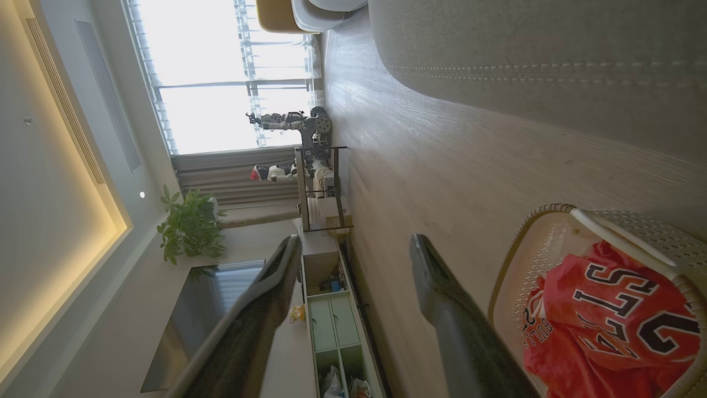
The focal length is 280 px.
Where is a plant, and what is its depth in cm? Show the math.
Location: (190, 230)
Edges: (157, 227), (215, 217)
Apparent size = sqrt((215 - 157)^2 + (227 - 217)^2) = 59 px
Actual size ≈ 74.6 cm
Distance from the camera = focal length * actual size / apparent size = 280 * 74.6 / 59 = 354.0 cm
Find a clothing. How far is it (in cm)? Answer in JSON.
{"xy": [612, 332], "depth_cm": 29.2}
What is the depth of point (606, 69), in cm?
12.5
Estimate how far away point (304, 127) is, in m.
3.451
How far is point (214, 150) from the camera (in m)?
4.119
